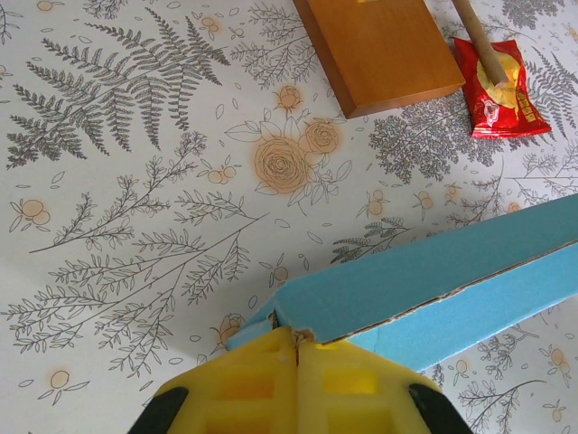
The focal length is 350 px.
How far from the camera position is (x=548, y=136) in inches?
13.75

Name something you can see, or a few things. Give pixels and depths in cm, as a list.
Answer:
- paper box (433, 281): 9.8 cm

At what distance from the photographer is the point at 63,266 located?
195 mm

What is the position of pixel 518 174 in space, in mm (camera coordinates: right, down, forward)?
(209, -39, 321)

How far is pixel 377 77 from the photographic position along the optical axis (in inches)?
10.95

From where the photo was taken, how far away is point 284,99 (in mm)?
268

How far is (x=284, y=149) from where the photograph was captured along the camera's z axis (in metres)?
0.256

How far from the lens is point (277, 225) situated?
0.239 metres

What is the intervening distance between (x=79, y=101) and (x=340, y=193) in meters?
0.183

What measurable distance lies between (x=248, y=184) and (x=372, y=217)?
9.5cm

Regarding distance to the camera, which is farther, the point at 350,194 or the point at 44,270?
the point at 350,194

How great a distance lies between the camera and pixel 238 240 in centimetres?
22.8

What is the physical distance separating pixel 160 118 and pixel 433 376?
10.12 inches

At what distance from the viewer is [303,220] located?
0.246 metres

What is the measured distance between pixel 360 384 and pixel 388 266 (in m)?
0.042

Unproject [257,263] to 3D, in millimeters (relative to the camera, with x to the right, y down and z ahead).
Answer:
(-22, 30, 228)

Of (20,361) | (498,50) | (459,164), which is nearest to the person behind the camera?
(20,361)

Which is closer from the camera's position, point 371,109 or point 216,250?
point 216,250
